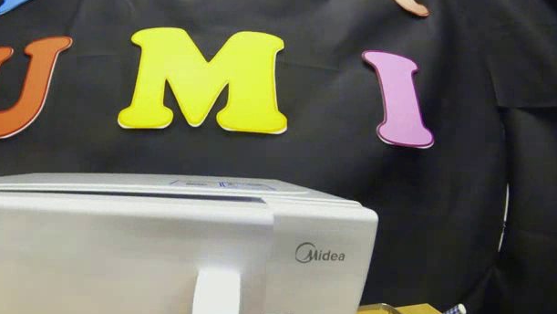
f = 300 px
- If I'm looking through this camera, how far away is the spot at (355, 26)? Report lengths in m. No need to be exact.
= 0.68
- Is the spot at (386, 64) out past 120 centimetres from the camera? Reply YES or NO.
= NO
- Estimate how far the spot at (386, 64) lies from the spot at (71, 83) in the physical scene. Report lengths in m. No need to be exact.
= 0.71
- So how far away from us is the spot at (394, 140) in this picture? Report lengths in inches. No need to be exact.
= 25
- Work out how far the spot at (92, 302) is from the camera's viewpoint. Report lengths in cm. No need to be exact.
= 11
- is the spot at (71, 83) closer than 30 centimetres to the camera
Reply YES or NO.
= NO
